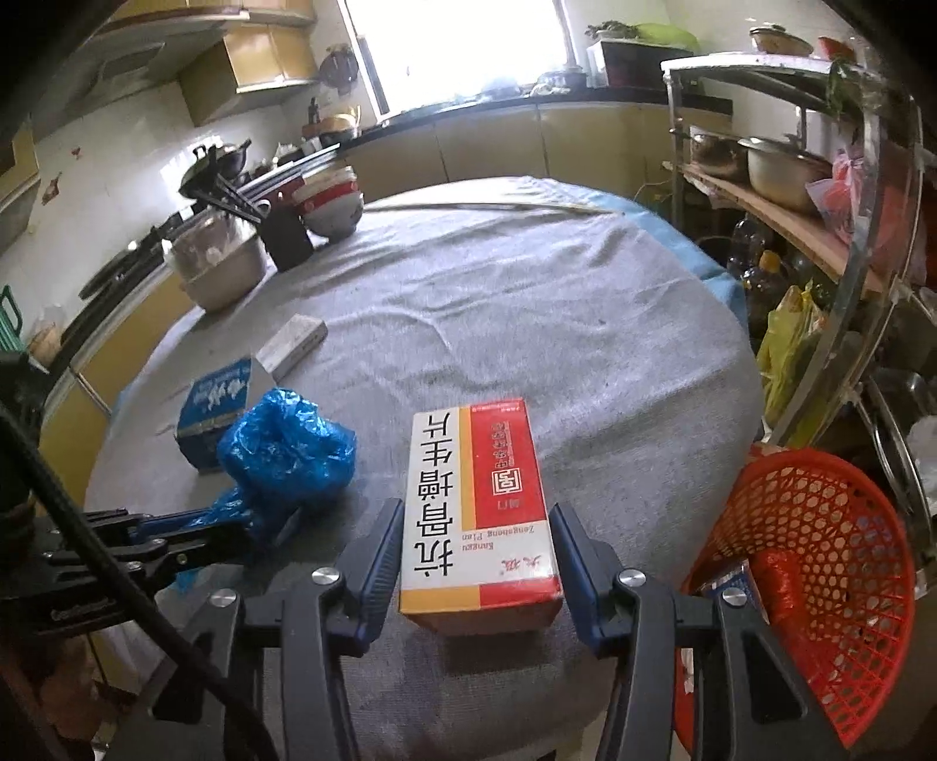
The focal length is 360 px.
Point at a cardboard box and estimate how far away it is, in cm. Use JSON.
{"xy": [479, 564], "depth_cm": 9.6}
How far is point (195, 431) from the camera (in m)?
0.21
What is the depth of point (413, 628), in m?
0.14
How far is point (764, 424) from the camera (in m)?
0.55
